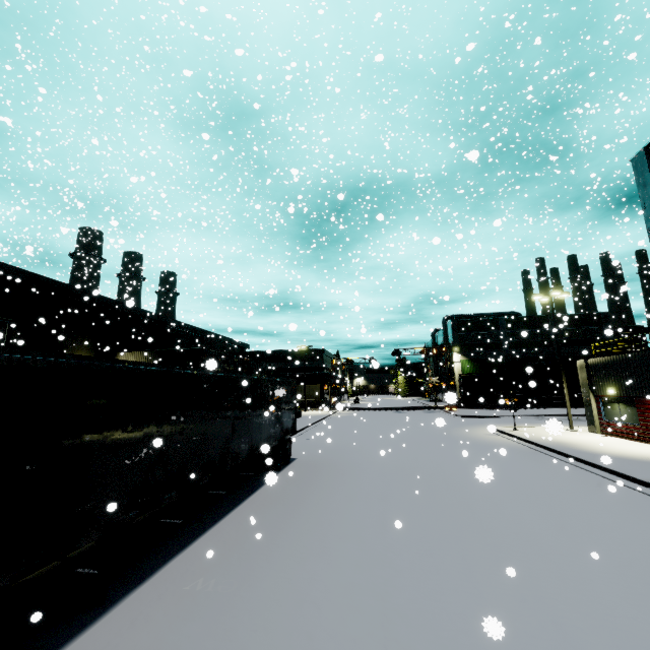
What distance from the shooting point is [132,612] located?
17.0 feet

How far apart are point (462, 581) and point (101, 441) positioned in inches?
265

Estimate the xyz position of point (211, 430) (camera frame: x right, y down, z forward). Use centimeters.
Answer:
(-305, 283, 876)

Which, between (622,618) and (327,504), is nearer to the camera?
(622,618)

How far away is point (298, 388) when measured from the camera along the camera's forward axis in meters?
56.0

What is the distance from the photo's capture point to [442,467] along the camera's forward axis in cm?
1423

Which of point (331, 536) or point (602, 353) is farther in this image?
point (602, 353)

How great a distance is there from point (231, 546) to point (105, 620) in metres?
2.66

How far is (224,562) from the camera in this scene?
22.0ft

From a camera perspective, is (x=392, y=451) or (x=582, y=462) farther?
(x=392, y=451)

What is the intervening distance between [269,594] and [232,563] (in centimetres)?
143

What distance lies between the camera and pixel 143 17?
892cm

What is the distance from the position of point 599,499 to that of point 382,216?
10835mm

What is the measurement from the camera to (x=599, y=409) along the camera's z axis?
2125cm

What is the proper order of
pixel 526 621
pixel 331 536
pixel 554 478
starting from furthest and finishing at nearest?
pixel 554 478 > pixel 331 536 > pixel 526 621

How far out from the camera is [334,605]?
5.25 metres

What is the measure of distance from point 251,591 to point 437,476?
30.2ft

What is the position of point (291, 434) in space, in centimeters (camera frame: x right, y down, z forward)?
(-165, 544, 1620)

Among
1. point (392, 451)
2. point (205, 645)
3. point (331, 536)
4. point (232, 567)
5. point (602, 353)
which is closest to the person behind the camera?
point (205, 645)

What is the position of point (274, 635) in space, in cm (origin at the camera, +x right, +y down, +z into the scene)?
(-72, 445, 466)

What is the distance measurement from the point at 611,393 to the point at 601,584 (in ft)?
63.2

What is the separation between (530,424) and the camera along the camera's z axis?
97.6 feet

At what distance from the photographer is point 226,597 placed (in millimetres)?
5539
